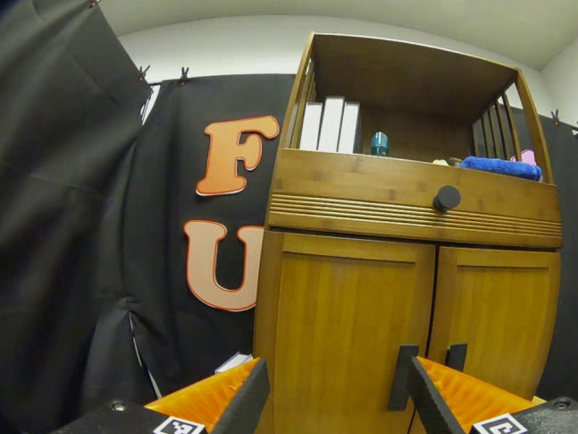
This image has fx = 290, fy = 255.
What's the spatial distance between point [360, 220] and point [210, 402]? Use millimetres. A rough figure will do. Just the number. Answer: 373
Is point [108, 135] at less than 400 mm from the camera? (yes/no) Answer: No.
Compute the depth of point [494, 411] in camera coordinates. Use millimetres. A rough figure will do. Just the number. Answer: 62
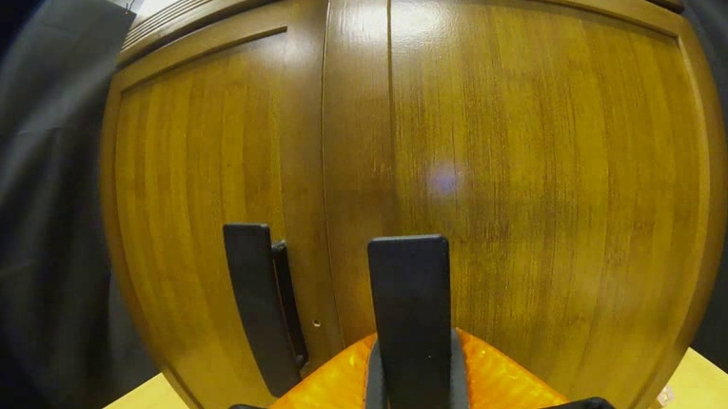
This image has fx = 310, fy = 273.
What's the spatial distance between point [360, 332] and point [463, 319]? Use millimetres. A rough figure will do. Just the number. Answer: 63
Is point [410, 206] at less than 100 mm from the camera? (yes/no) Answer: No.
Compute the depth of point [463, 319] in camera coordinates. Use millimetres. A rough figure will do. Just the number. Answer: 163
